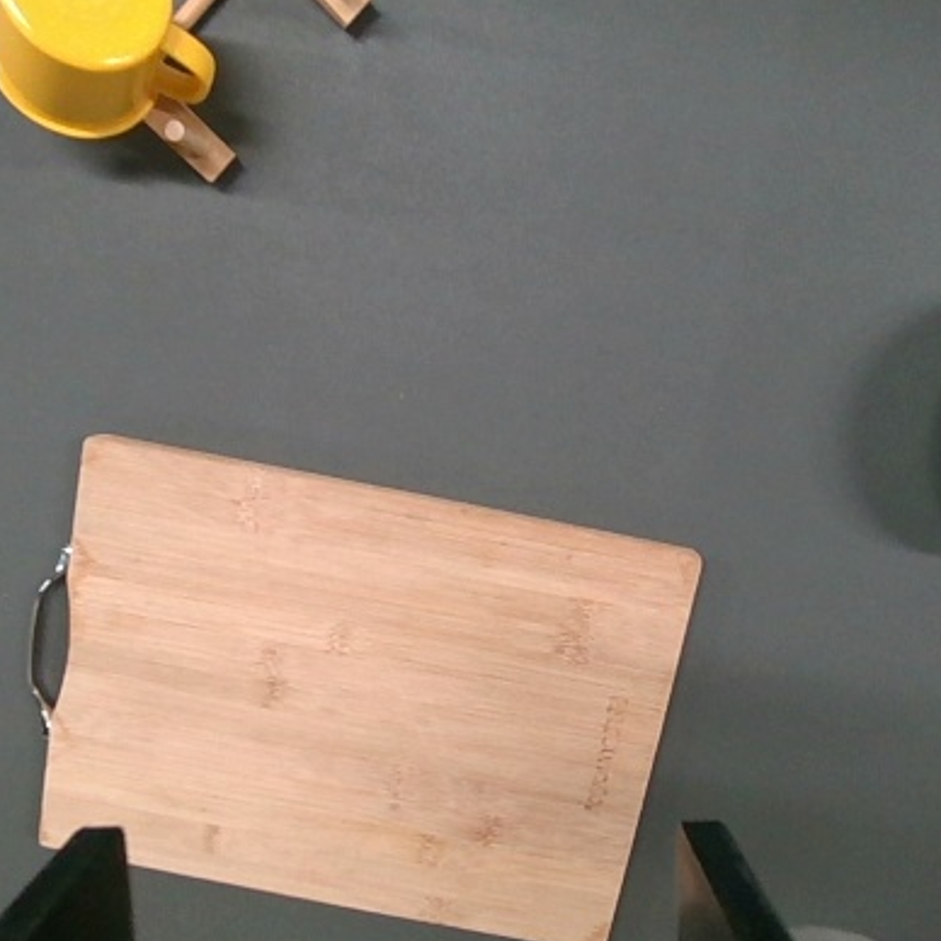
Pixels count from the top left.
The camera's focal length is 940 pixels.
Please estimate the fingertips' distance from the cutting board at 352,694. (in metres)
0.359

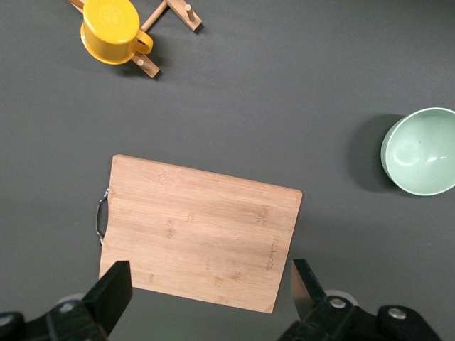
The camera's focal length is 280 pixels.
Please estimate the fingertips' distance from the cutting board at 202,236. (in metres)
0.337

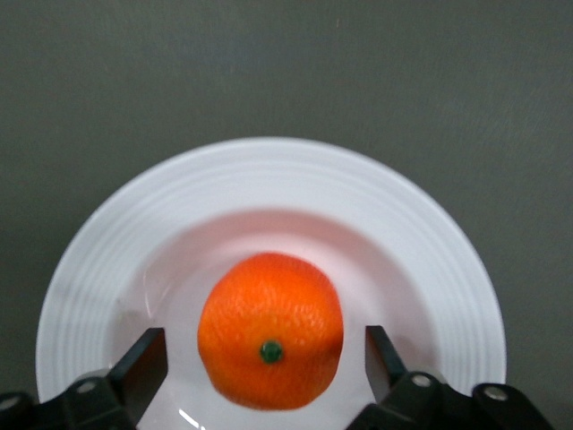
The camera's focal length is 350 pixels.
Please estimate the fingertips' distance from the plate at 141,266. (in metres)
0.072

